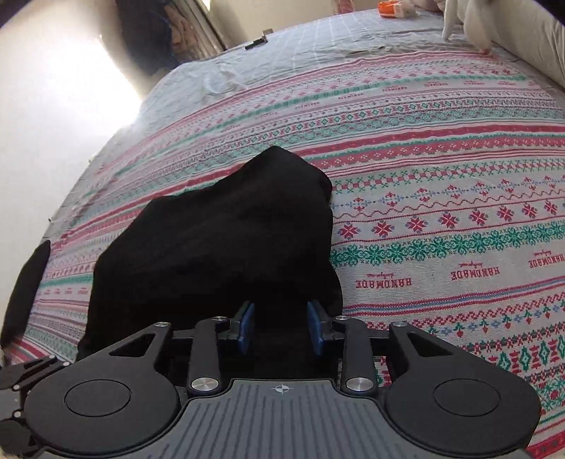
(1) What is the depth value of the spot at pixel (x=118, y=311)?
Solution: 20 cm
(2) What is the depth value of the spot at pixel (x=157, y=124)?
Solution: 68 cm
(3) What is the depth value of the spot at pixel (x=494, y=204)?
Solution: 17 cm
